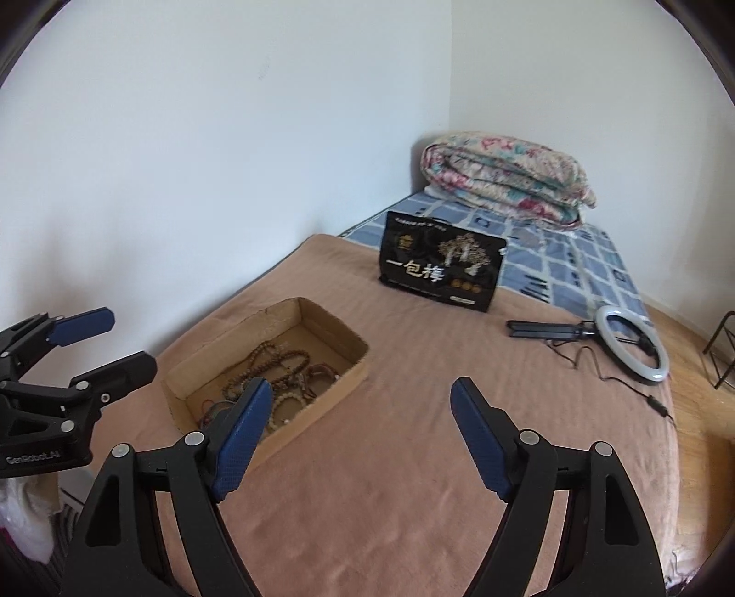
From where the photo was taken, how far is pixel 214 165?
1.354 ft

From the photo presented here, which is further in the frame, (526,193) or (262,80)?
(526,193)

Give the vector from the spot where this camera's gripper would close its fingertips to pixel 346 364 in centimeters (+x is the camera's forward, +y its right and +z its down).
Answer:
(28.7, -2.4, 5.2)

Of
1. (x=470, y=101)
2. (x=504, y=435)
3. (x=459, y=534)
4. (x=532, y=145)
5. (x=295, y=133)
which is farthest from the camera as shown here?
(x=470, y=101)

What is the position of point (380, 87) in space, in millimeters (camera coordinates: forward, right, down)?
(707, 61, -700)

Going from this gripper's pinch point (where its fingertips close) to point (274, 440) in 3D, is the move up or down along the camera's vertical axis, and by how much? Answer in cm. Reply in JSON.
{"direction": "down", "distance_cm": 11.4}

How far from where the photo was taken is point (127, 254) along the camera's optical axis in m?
0.334

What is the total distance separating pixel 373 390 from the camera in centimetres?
38.7

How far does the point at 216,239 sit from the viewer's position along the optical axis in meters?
0.484

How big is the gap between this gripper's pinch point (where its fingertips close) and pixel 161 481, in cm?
9.7

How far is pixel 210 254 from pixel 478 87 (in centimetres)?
152.3

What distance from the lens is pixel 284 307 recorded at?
444 mm

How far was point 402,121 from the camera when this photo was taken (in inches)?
35.25

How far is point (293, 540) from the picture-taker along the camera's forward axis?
8.75 inches

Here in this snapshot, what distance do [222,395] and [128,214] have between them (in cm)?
31.8

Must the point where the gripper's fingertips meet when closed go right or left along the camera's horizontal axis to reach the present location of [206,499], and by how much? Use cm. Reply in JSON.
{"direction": "left", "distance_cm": 4.0}

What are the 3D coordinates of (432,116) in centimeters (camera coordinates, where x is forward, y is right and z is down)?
(109.4, 33.5, -89.3)

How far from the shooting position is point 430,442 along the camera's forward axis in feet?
1.057

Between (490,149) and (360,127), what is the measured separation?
52.7 cm

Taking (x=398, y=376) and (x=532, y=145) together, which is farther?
(x=532, y=145)

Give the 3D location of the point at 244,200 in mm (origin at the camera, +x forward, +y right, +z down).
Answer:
(507, -235, -211)

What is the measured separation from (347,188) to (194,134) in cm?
50.1

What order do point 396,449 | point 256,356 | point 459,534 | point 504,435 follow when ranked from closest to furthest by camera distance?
point 504,435
point 459,534
point 396,449
point 256,356

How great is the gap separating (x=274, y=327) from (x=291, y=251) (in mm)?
294

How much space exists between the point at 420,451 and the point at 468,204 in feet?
3.364

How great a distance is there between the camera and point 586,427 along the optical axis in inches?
12.00

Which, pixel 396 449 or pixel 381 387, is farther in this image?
pixel 381 387
